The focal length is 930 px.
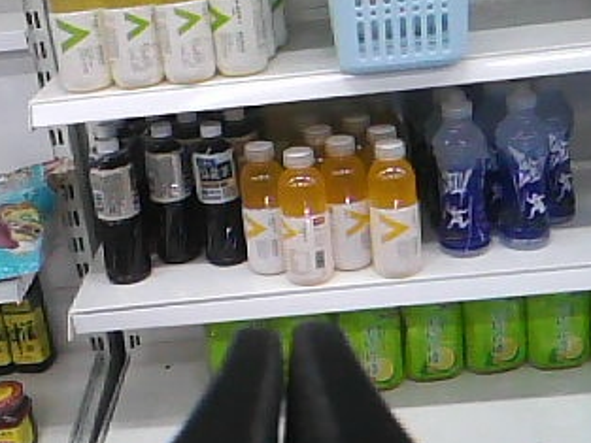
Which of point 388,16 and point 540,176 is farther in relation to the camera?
point 540,176

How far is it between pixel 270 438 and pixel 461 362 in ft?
4.23

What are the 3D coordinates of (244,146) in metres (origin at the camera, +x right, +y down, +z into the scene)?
(-0.064, -0.095, 1.167)

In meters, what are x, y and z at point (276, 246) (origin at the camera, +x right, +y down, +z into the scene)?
(-0.023, 0.030, 1.161)

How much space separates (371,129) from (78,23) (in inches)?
15.41

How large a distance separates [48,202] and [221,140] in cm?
28.1

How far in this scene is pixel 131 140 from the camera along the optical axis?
118.7 centimetres

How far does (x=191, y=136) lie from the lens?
117.6 cm

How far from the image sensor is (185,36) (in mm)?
1083

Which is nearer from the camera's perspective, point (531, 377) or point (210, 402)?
point (210, 402)

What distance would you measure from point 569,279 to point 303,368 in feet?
4.00

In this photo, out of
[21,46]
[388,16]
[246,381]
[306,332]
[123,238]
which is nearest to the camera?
[246,381]

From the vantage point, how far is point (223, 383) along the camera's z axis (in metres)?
0.10

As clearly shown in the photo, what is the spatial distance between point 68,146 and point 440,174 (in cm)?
48.4

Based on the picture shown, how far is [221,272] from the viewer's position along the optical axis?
3.958 feet

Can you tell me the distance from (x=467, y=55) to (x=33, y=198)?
612mm

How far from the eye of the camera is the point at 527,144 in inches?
49.66

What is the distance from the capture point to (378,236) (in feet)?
3.69

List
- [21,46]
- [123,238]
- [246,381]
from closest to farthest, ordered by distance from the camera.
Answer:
[246,381], [123,238], [21,46]

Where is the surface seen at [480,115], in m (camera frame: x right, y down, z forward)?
(0.244, -0.140, 1.224)

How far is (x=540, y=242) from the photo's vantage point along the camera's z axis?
131.6 cm

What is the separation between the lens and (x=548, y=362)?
147.7 centimetres

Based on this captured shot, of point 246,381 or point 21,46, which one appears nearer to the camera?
point 246,381
